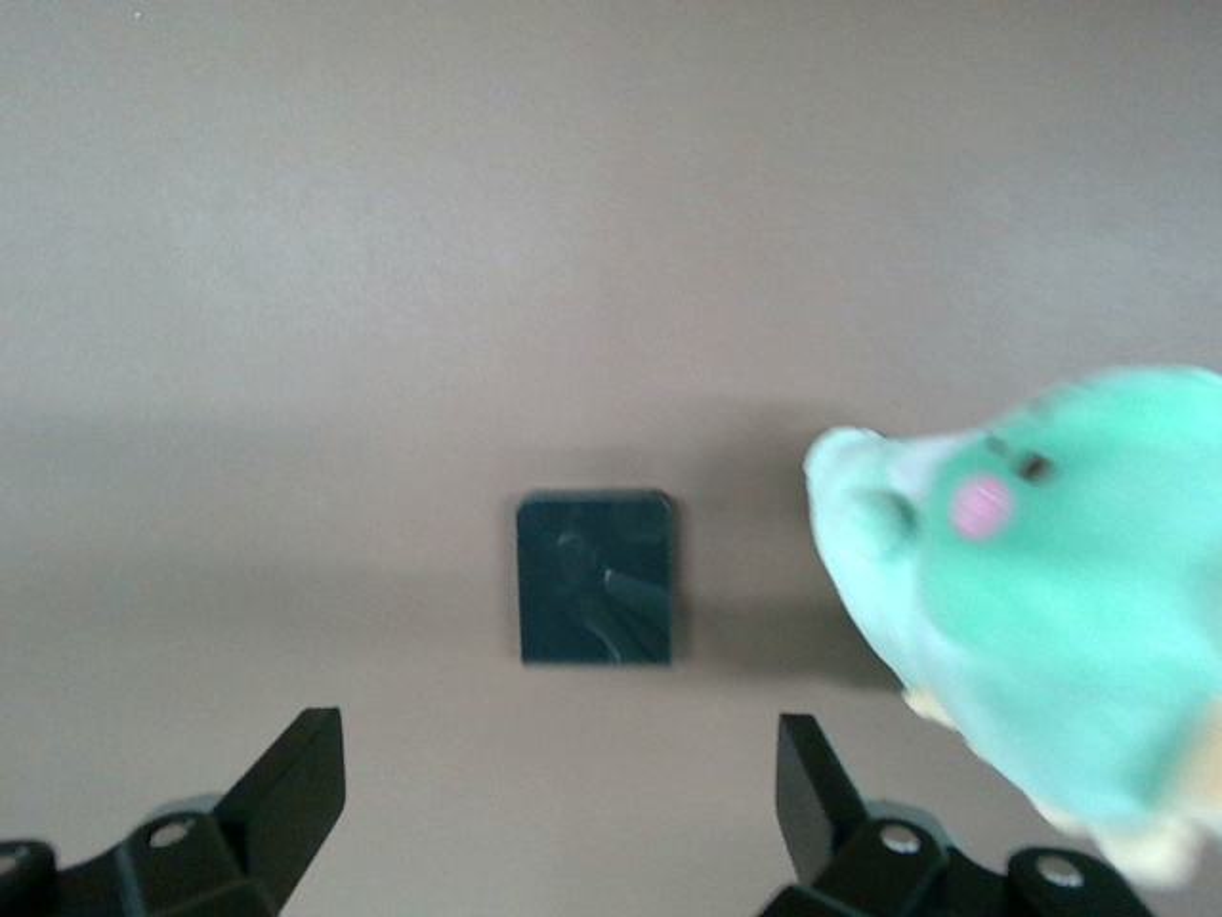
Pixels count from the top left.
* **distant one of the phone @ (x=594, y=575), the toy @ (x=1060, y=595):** the phone
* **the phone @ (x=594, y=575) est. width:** 75 millimetres
